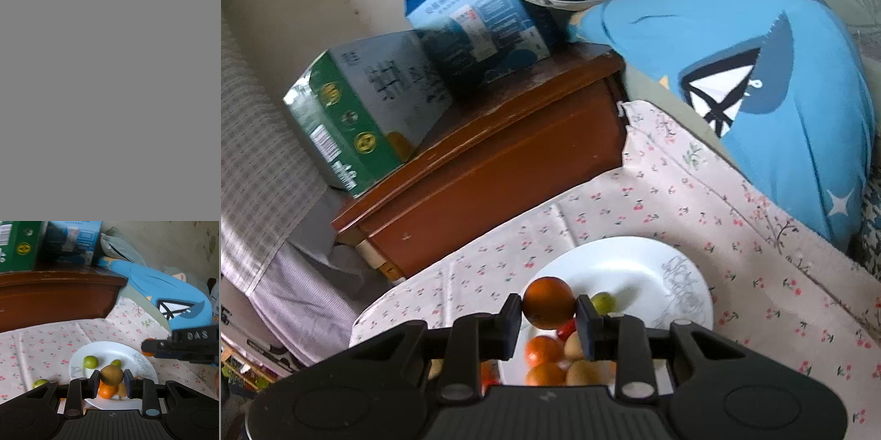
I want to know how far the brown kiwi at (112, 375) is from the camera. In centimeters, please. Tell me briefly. The distance from the camera to the brown kiwi at (112, 375) is 14.2 centimetres.
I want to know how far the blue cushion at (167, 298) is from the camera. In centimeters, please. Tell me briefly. The distance from the camera to the blue cushion at (167, 298) is 33.8 centimetres.
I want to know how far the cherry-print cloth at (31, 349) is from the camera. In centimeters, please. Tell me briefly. The distance from the camera to the cherry-print cloth at (31, 349) is 28.9 centimetres.
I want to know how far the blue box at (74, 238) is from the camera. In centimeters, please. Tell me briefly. The distance from the camera to the blue box at (74, 238) is 46.1 centimetres.
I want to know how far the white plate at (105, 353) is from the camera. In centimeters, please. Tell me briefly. The distance from the camera to the white plate at (105, 353) is 34.5 centimetres.
